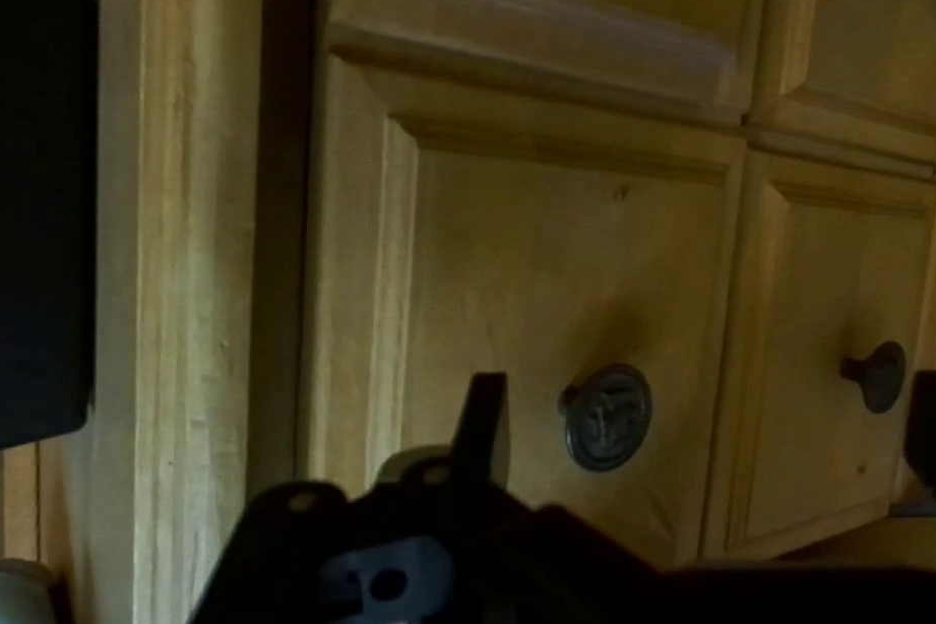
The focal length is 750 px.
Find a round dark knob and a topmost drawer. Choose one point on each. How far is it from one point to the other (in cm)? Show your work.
Round dark knob: pixel (610, 417), depth ≈ 21.1 cm
Topmost drawer: pixel (546, 254), depth ≈ 21.0 cm
Difference in the image plane ≈ 5.0 cm
Depth difference = 21.1 − 21.0 = 0.1 cm
Distance = √(difference in the image plane² + depth difference²) = √(5.0² + 0.1²) = 5.0 cm
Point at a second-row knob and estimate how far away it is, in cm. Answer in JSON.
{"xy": [879, 377], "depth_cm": 31.4}
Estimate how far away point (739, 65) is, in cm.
25.4
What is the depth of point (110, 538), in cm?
20.6
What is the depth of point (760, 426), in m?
0.295
